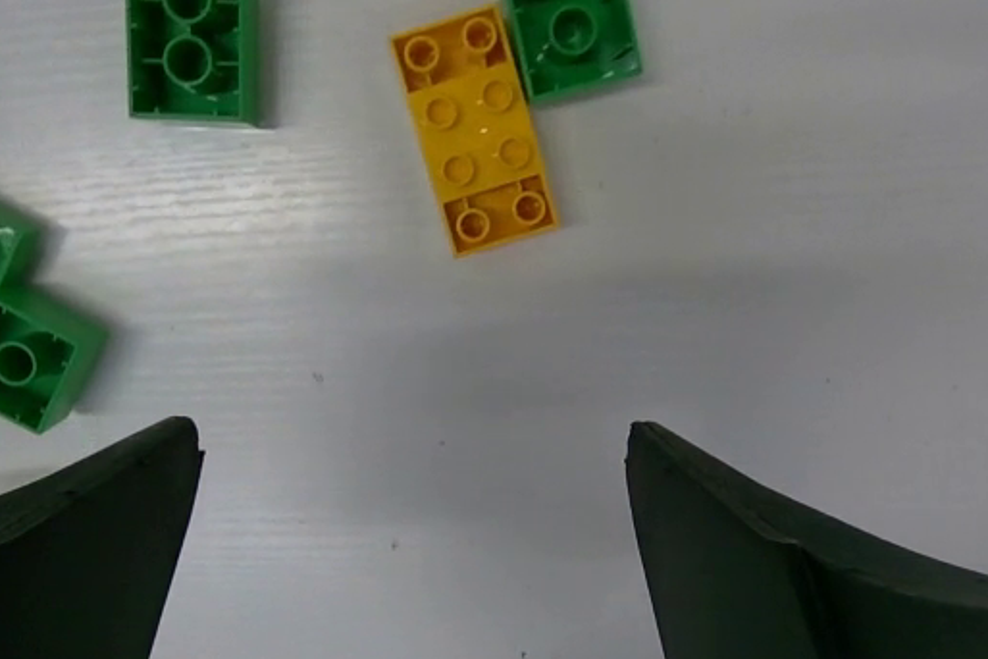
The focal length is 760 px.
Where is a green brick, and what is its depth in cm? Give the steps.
Pixel: (193, 29)
Opposite edges: (128, 28), (257, 28)
Size in the image = 257 − 128 = 129 px
True size ≈ 3.4 cm
Distance from the camera = focal length × true size ÷ size in the image = 760 × 3.4 ÷ 129 = 20.0 cm
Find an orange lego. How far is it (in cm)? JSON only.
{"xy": [474, 126], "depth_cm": 20.8}
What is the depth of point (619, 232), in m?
0.233
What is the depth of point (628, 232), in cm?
23.3
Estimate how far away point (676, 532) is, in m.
0.118
